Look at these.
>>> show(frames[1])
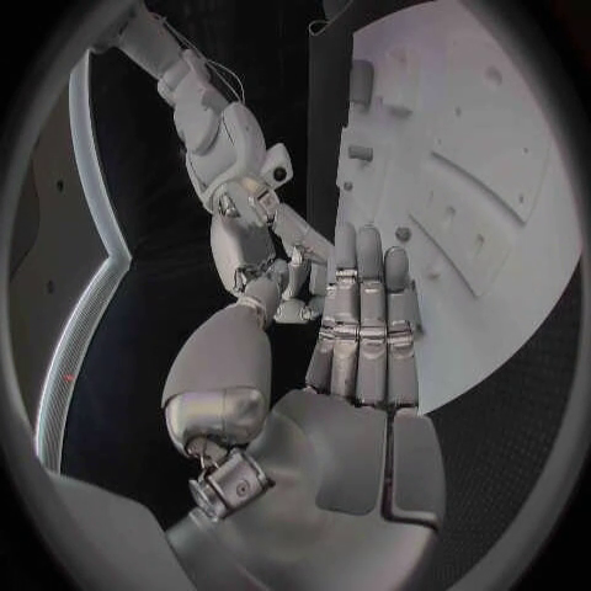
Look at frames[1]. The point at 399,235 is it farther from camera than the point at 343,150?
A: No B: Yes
A

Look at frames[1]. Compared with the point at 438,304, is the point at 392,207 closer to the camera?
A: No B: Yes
A

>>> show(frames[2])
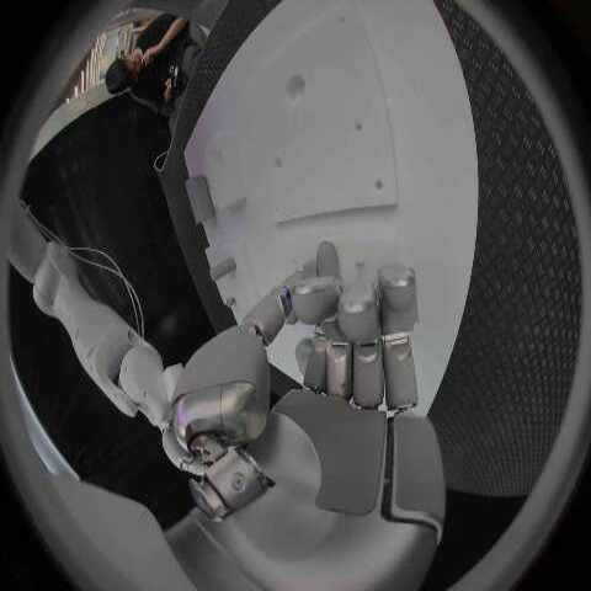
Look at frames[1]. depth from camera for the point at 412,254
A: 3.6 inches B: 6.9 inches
B

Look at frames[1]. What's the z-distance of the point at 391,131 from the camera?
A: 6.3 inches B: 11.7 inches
A

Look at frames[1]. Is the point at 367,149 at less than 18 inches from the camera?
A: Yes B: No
A

